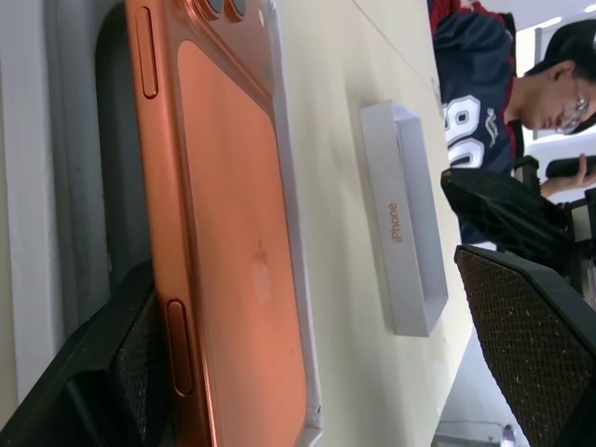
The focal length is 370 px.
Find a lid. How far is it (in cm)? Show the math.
Position in the image: (410, 234)
Edges: (387, 102), (425, 336)
Size in the image = √((425 − 387)² + (336 − 102)²) = 237 px
Actual size ≈ 18.7 cm
Depth = focal length × actual size / size in the image = 370 × 18.7 / 237 = 29.2 cm
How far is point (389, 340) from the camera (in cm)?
28.5
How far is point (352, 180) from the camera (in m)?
0.26
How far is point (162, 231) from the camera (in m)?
0.07
